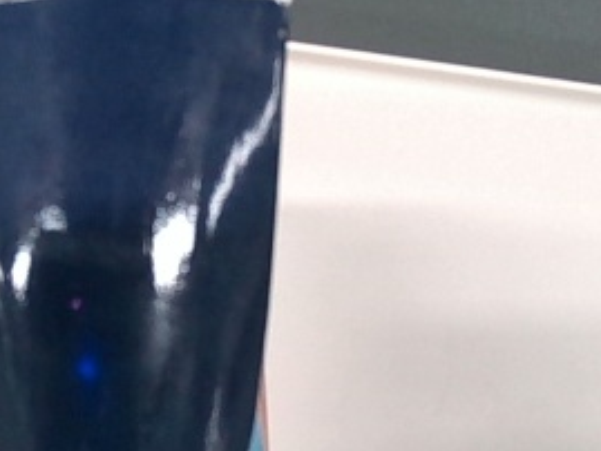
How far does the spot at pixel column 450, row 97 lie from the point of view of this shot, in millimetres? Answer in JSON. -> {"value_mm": 366}
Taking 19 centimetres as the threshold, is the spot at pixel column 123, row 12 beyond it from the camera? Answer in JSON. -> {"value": false}
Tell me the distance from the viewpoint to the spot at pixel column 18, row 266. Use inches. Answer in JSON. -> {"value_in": 3.5}
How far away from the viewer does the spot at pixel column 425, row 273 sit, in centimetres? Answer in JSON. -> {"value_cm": 37.2}
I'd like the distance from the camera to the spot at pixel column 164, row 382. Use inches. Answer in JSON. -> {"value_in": 3.6}
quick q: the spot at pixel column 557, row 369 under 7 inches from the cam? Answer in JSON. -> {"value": false}
